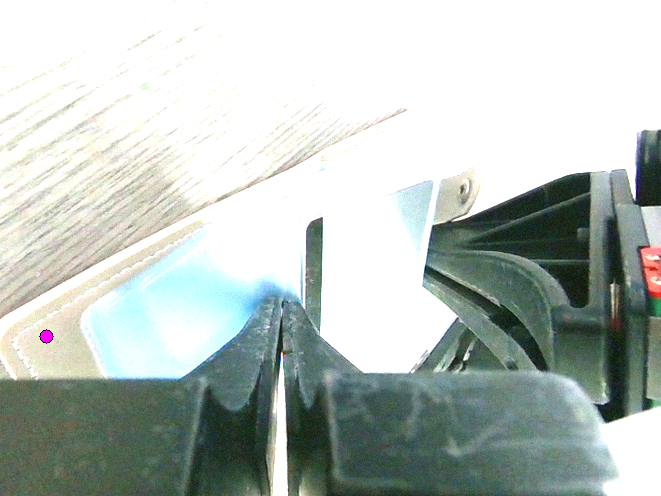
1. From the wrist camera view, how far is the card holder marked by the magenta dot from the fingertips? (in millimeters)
about 72 mm
